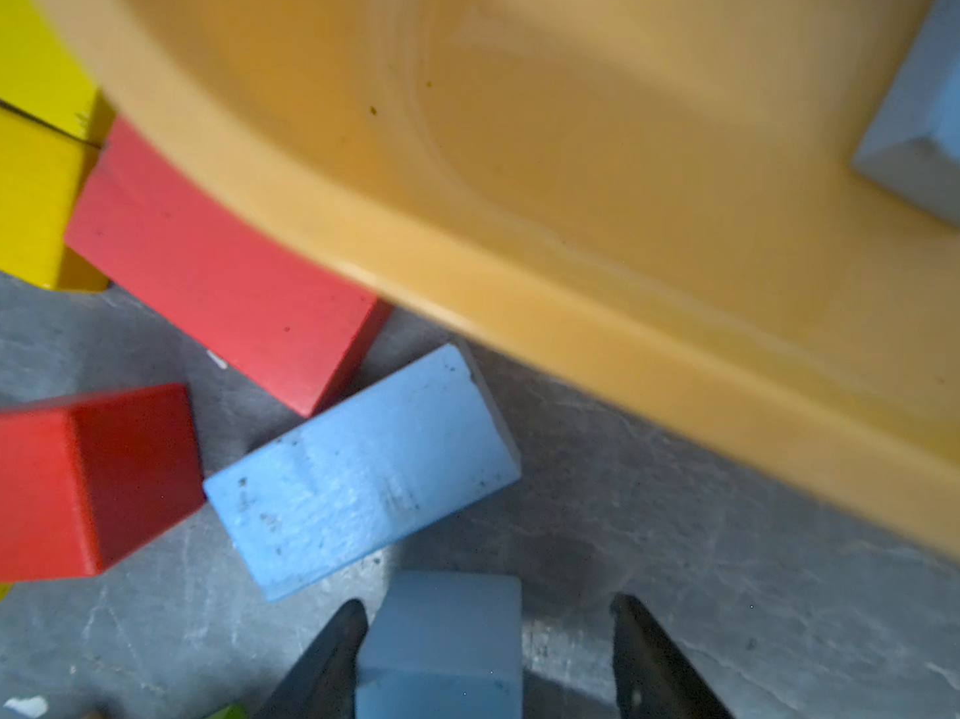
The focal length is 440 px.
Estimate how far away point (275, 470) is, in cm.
8.9
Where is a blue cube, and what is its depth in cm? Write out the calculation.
Pixel: (438, 658)
Edges: (356, 667), (523, 667)
Apparent size = 523 − 356 = 167 px
Actual size ≈ 2.9 cm
Depth = focal length × actual size / apparent size = 440 × 2.9 / 167 = 7.6 cm
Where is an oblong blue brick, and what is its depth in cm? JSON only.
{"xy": [359, 470], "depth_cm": 8.8}
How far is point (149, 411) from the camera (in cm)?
9.2
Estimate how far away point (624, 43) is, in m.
0.087
